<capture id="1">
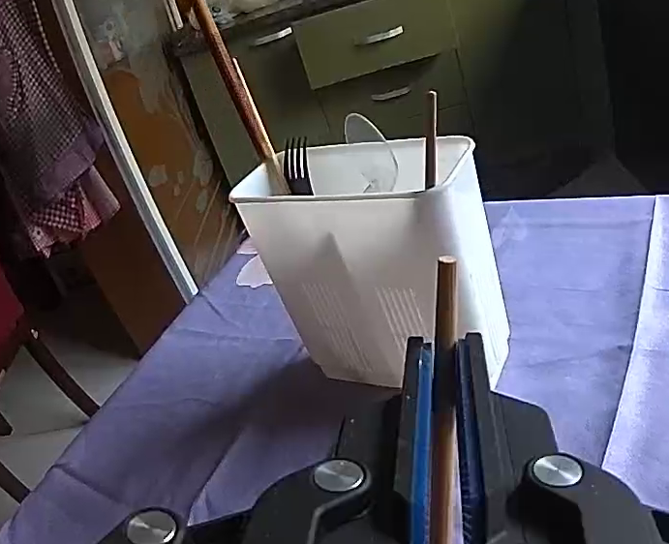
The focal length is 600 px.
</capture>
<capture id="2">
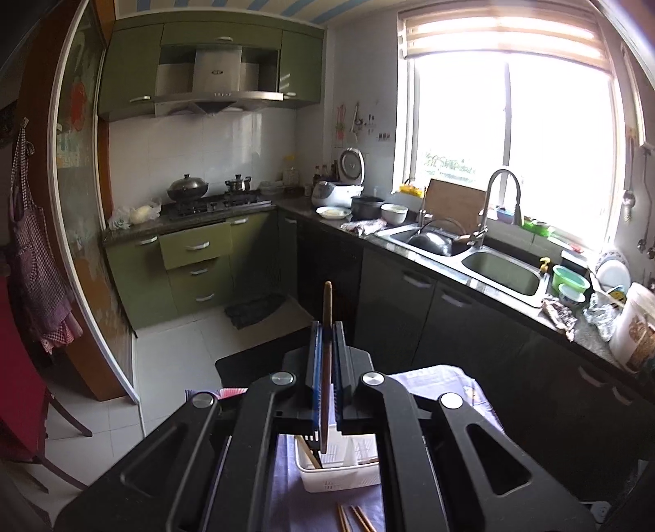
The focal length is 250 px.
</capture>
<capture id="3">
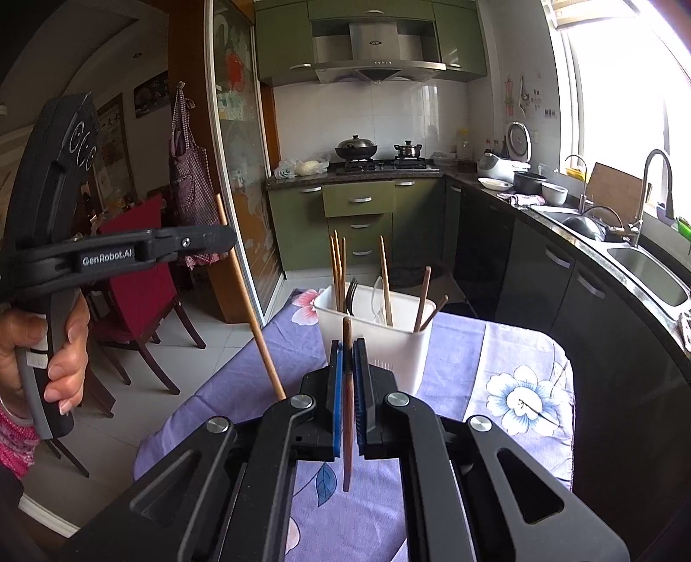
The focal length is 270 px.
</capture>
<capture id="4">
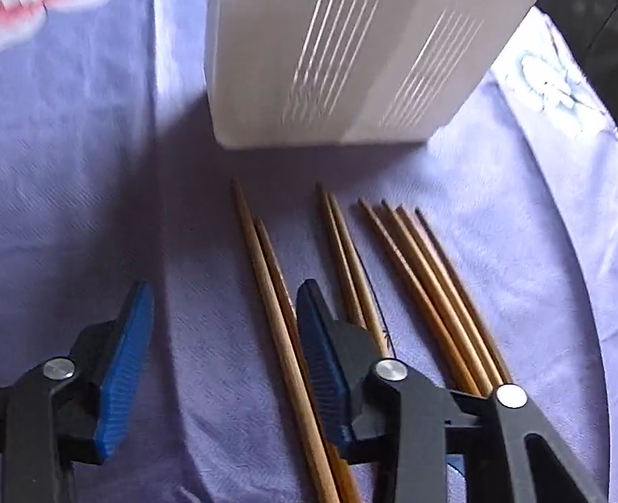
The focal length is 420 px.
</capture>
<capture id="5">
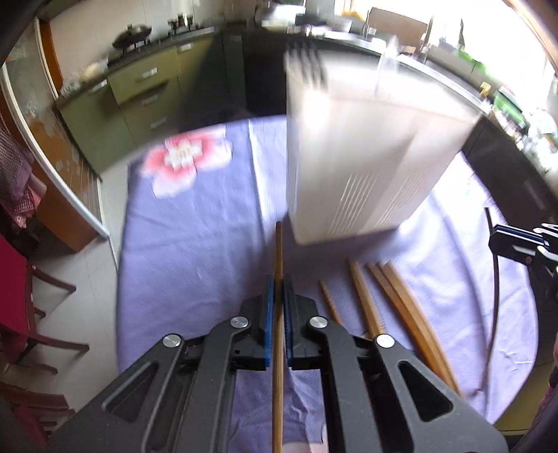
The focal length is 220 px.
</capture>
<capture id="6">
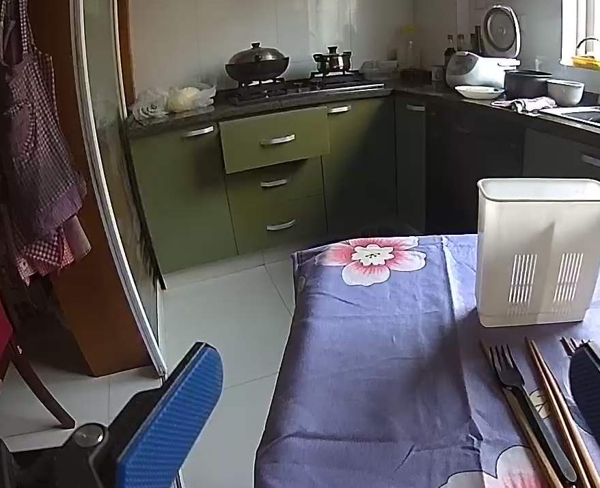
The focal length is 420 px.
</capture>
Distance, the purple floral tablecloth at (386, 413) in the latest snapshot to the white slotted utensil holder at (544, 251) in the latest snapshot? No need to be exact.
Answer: 0.22m
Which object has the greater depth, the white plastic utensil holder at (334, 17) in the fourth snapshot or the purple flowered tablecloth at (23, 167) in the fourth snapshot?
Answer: The purple flowered tablecloth
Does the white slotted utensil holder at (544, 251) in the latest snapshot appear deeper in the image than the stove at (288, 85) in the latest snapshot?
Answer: No
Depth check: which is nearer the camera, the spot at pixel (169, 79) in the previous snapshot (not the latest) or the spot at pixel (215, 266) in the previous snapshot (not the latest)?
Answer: The spot at pixel (215, 266) in the previous snapshot (not the latest)
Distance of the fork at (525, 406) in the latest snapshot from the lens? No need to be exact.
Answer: 0.32m
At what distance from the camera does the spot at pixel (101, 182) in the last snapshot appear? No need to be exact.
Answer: 1.16m
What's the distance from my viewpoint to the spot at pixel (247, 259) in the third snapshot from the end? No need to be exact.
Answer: 0.18m
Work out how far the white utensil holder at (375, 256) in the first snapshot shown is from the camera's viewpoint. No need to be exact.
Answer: 0.32m
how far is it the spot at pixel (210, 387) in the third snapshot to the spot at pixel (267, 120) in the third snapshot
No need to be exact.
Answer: 2.01m
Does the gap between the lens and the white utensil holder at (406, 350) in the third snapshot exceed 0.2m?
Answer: Yes
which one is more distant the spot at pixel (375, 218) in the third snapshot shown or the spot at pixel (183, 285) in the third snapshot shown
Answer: The spot at pixel (183, 285) in the third snapshot shown
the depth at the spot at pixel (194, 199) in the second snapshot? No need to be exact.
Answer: 1.59m
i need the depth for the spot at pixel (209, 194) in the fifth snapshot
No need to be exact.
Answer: 0.25m
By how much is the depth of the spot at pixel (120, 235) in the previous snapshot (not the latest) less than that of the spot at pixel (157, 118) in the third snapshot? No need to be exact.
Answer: 0.76m
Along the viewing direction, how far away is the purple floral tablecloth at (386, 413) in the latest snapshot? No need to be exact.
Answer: 0.35m
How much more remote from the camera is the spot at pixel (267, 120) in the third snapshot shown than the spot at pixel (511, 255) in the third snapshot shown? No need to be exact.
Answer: 0.73m
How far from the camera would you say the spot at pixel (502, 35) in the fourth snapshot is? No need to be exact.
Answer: 0.15m
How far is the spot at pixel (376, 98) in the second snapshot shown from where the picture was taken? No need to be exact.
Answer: 1.45m
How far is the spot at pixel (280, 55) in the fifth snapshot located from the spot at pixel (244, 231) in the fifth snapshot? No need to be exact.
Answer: 1.15m
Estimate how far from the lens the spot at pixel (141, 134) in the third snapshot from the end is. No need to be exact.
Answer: 0.19m
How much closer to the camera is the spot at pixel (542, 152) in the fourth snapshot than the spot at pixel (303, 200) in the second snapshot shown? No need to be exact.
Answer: 1.61m
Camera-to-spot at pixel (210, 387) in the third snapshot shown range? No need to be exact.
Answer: 0.41m
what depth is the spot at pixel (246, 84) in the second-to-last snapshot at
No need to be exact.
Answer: 1.29m
